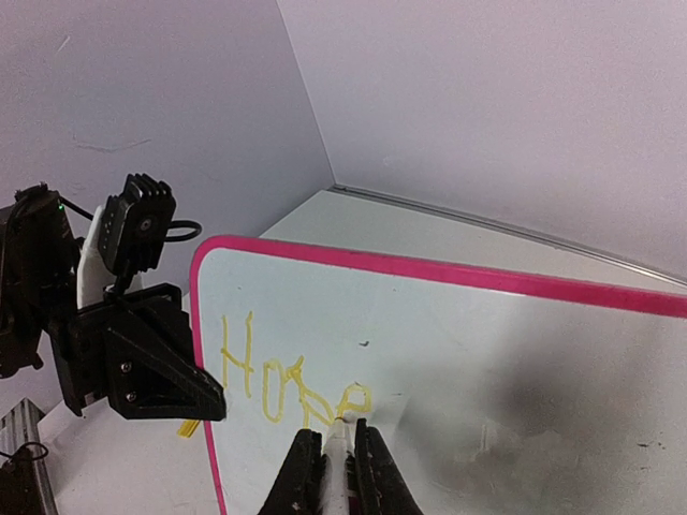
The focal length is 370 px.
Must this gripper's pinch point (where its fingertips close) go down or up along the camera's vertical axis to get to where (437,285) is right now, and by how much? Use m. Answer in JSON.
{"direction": "up", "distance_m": 0.043}

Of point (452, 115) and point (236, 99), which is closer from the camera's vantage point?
point (452, 115)

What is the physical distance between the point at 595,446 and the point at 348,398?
0.292 ft

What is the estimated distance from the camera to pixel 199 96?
53.8 cm

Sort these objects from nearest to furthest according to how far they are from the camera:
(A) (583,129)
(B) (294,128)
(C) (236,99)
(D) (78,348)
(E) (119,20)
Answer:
(D) (78,348) < (A) (583,129) < (E) (119,20) < (C) (236,99) < (B) (294,128)

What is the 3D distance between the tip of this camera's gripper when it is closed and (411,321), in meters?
0.043

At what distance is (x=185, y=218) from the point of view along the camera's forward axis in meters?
0.585

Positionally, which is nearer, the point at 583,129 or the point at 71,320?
the point at 71,320

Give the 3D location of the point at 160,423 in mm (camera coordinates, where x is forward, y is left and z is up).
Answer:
(393, 217, -205)

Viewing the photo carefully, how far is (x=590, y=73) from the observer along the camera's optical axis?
1.035 feet

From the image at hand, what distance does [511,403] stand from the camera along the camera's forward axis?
97mm

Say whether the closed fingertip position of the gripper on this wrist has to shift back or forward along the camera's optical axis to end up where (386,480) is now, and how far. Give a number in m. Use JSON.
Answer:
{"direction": "back", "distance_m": 0.027}

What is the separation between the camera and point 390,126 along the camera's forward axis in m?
0.593

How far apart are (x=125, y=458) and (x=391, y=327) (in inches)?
16.96

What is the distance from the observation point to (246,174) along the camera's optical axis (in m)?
0.645

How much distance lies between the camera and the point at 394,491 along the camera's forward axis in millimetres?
63

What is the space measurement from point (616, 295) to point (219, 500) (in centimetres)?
23.6

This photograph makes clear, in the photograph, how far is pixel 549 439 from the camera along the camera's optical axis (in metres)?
0.092

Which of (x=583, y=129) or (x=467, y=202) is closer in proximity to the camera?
(x=583, y=129)

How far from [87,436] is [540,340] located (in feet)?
1.820

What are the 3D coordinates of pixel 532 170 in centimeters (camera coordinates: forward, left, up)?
(45.2, -27.3, 12.1)

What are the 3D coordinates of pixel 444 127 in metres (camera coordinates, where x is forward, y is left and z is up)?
(0.518, -0.165, 0.197)

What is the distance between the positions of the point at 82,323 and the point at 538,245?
0.510m

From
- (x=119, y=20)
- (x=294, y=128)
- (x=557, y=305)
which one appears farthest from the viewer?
(x=294, y=128)

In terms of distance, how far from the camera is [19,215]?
7.18 inches

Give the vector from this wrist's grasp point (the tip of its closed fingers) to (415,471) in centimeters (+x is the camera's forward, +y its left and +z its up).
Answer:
(2.4, -2.7, -2.7)

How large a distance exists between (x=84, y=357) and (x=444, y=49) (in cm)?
51.8
